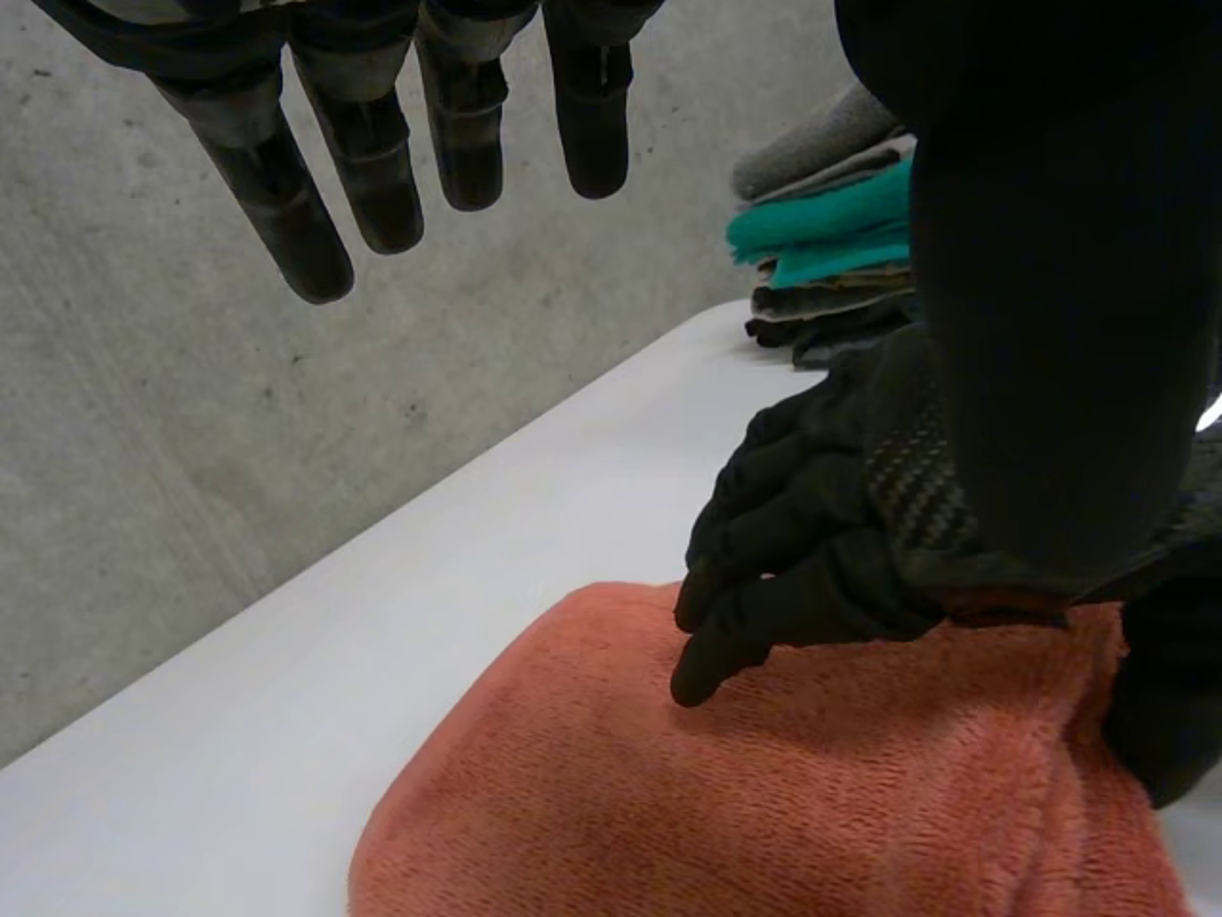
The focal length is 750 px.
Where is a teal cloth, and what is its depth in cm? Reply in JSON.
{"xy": [850, 228], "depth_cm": 54.8}
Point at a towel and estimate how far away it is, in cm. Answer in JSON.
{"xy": [760, 826], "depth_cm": 22.0}
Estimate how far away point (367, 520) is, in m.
0.712
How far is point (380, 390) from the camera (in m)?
0.716
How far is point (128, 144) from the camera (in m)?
0.578
